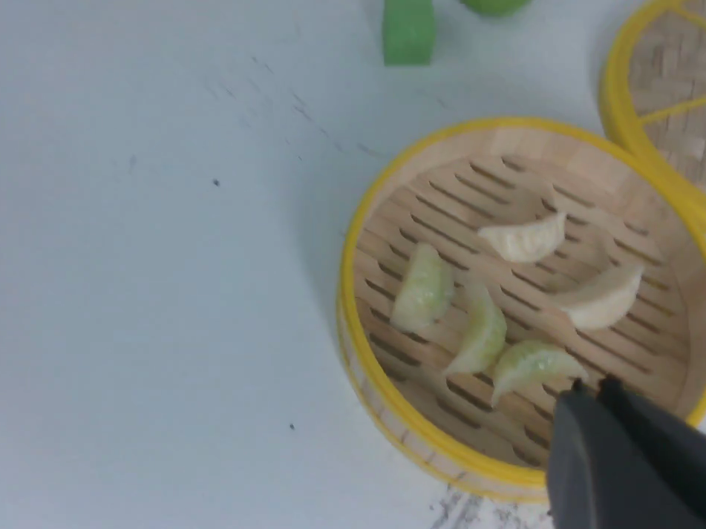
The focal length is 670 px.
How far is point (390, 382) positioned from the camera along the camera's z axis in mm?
360

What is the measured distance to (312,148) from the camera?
495 millimetres

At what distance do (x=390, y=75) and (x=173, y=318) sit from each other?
248 mm

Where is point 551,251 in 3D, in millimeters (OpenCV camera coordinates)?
(123, -8, 425)

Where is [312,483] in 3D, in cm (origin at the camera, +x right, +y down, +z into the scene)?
(-2.4, 13.1, 39.9)

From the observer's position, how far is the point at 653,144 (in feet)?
1.56

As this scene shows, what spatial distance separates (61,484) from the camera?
391 millimetres

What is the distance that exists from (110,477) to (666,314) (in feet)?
1.15

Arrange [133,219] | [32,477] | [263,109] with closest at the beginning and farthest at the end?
[32,477], [133,219], [263,109]

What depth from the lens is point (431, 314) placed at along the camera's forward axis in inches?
15.99

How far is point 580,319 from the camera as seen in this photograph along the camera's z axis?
403 millimetres

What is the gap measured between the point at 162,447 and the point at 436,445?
168mm

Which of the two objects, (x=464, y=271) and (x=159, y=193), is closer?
(x=464, y=271)

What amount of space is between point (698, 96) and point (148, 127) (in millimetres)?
394

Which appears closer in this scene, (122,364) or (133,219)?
(122,364)

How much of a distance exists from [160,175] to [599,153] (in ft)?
0.97

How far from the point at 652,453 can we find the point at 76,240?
1.423 ft

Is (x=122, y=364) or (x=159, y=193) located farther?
(x=159, y=193)

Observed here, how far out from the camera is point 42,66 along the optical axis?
513 mm

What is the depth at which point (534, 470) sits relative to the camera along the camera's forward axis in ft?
1.14

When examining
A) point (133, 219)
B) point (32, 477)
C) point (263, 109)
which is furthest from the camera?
point (263, 109)

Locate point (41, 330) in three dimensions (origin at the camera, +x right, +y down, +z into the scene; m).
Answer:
(-0.201, 0.043, 0.429)

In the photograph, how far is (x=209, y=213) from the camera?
470 mm
